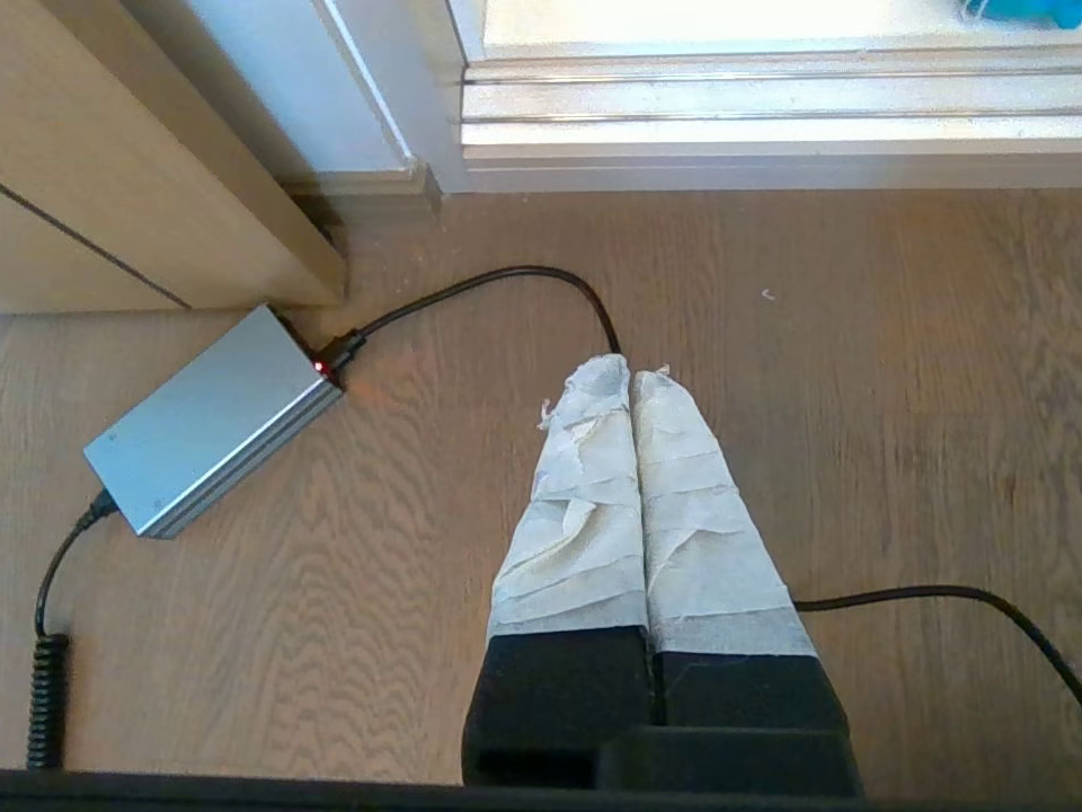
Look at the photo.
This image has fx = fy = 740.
In real life, the grey power box is about 8.7 inches long.
Measured across, the grey power box comes to 4.5 inches.
